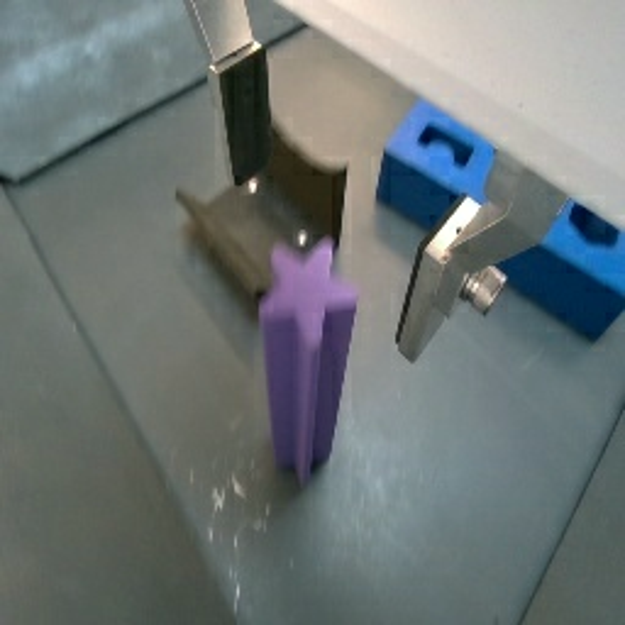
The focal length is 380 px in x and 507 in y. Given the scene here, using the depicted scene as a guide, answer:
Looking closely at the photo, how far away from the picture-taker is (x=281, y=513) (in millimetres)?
271

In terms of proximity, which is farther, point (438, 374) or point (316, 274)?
point (438, 374)

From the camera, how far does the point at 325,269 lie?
174 mm

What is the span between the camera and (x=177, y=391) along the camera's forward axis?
30.9cm

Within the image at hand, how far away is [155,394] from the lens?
308 mm

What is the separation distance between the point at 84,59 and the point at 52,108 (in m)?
0.057

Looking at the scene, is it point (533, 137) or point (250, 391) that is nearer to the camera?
point (533, 137)

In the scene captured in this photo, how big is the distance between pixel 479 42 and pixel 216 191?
0.373 metres

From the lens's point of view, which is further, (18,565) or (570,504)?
(570,504)

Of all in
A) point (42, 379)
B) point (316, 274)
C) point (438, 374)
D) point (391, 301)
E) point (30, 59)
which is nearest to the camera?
point (316, 274)

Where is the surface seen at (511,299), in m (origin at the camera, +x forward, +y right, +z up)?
(0.357, 0.194, 0.009)

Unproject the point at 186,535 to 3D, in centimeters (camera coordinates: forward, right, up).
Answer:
(25.1, -7.9, -11.1)

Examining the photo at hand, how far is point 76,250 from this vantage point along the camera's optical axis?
37.1cm

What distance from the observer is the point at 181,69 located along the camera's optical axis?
483mm

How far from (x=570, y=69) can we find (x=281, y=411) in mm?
186

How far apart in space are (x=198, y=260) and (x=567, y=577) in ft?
1.125

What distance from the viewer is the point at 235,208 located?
0.391m

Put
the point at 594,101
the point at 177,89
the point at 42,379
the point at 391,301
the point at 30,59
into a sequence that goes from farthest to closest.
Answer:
1. the point at 177,89
2. the point at 30,59
3. the point at 391,301
4. the point at 42,379
5. the point at 594,101

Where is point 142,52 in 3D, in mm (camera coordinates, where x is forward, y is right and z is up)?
(462, -199, 239)

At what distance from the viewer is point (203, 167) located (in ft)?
1.405

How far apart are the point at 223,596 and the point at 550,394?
11.07 inches

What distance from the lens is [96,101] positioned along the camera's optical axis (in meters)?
0.439

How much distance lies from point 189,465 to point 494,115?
0.893 ft
